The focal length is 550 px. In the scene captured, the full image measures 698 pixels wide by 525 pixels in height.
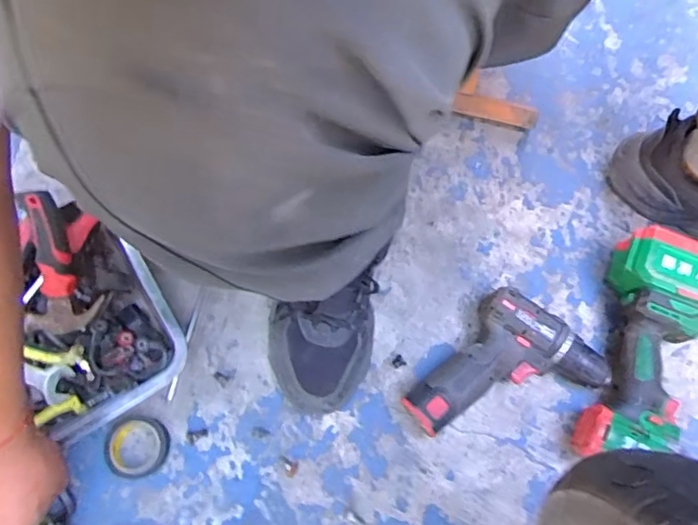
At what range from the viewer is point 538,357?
605 millimetres

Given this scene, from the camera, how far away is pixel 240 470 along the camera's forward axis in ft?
1.940

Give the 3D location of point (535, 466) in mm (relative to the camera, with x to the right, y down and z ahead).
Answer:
(201, 220, 598)

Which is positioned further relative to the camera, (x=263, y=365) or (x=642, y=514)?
(x=263, y=365)

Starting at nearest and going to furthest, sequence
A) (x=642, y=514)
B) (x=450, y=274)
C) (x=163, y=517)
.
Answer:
1. (x=642, y=514)
2. (x=163, y=517)
3. (x=450, y=274)

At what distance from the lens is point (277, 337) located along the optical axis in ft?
1.975

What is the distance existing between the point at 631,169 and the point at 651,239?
0.362 ft

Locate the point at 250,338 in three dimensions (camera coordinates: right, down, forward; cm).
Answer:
(-11.4, 8.8, 64.3)

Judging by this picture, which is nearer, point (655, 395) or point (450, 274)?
point (655, 395)

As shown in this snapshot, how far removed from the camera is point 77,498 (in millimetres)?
560

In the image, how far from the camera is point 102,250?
2.133 ft

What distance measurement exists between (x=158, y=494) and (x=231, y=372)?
144 mm

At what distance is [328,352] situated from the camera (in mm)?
585

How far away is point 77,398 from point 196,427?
0.413 feet

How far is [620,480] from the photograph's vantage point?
0.929ft

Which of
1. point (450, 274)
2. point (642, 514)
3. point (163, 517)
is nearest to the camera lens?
point (642, 514)

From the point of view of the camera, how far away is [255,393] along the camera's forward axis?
0.620 m

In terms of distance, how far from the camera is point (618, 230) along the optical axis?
2.260 feet

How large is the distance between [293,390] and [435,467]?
176 millimetres

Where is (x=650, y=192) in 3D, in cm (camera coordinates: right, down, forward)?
(36.6, -8.5, 67.2)

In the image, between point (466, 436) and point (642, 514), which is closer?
point (642, 514)

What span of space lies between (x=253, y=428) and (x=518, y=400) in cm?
29.8

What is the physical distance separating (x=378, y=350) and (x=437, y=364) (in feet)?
0.226
